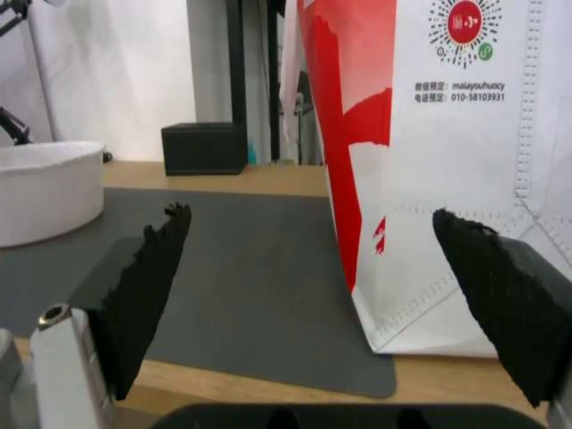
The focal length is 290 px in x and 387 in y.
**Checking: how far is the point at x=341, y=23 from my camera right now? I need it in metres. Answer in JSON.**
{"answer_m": 0.239}

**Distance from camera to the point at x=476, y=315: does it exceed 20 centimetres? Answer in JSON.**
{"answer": false}

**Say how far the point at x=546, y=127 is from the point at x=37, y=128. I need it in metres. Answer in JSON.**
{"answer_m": 1.281}

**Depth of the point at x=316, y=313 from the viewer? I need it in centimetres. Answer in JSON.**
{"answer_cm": 29.7}

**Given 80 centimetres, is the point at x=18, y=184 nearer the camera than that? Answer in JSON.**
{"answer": true}

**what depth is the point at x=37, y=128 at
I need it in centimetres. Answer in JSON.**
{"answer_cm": 95.8}

